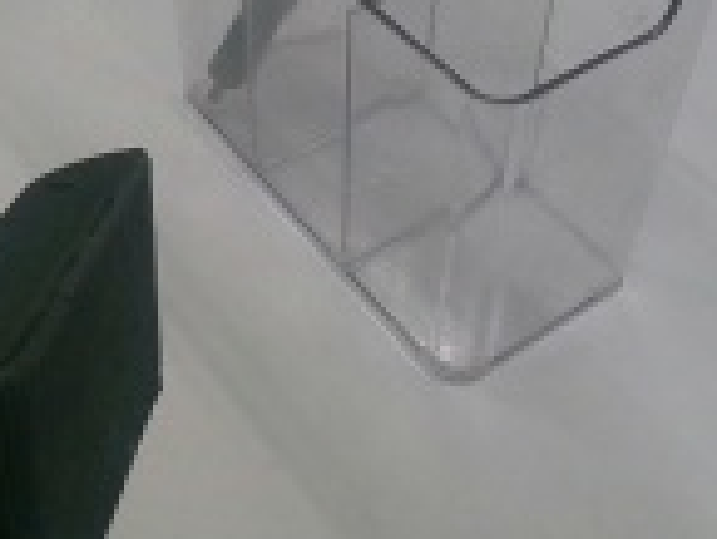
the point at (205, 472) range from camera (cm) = 23.3
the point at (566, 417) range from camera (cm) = 24.5
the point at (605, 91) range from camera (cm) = 19.8
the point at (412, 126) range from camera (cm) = 20.5
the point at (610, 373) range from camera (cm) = 25.4
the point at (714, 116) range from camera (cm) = 31.4
